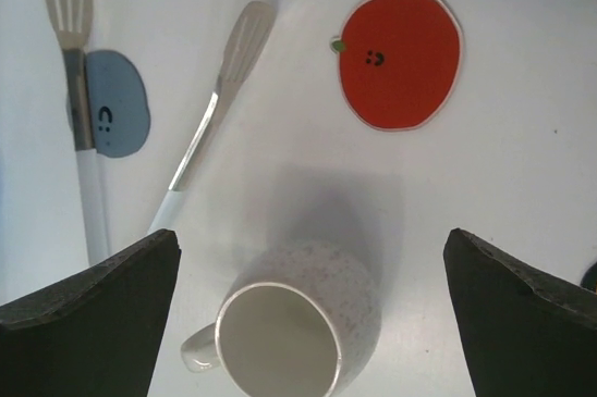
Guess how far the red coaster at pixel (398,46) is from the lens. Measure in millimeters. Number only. 298
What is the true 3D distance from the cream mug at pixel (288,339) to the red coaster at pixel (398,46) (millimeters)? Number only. 207
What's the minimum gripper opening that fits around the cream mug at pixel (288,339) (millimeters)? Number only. 85
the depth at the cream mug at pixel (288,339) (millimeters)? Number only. 319
